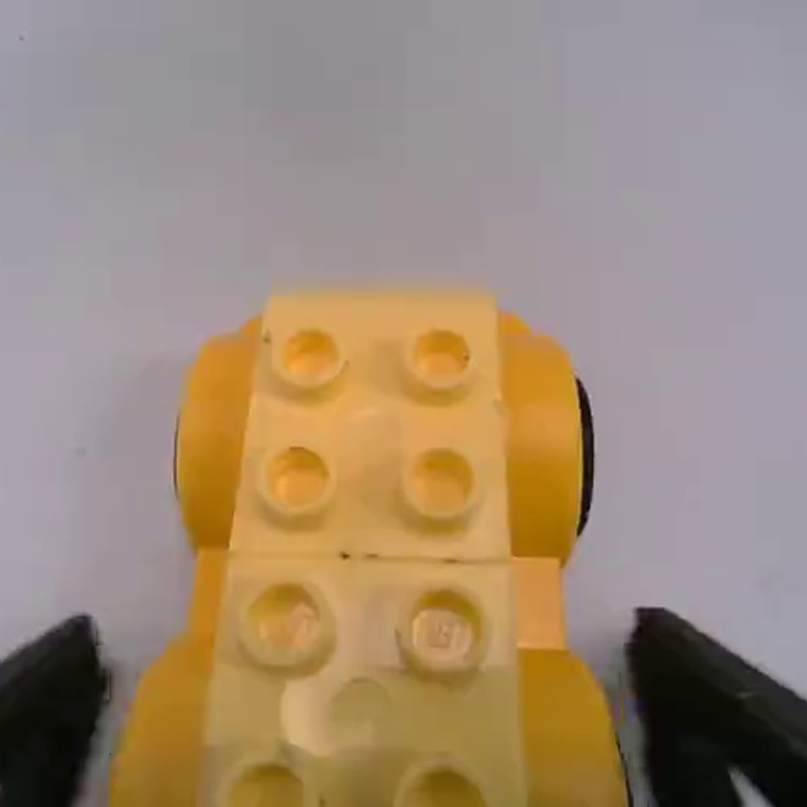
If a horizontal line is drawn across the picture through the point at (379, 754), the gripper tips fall above it.
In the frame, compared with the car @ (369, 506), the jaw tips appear lower.
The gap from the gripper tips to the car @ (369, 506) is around 1.3 inches.
